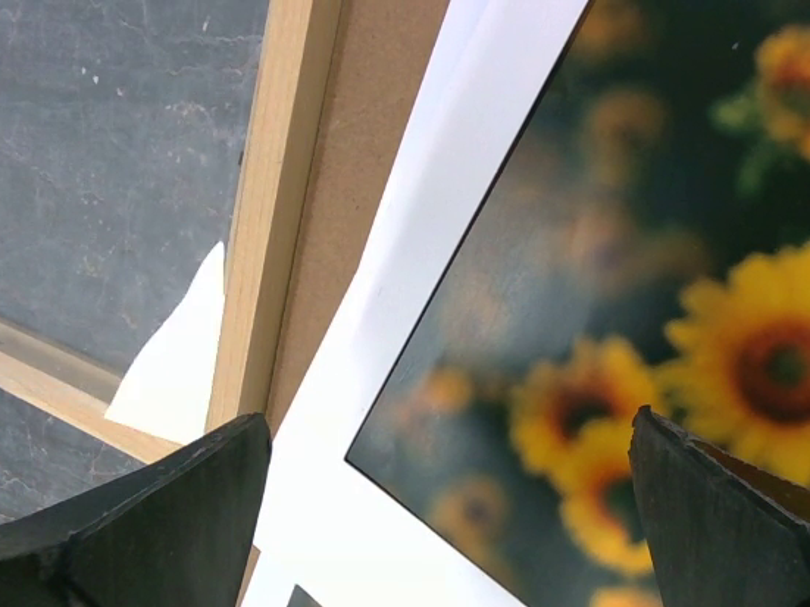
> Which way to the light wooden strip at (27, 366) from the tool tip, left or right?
left
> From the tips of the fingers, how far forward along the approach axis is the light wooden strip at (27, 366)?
2.8 inches
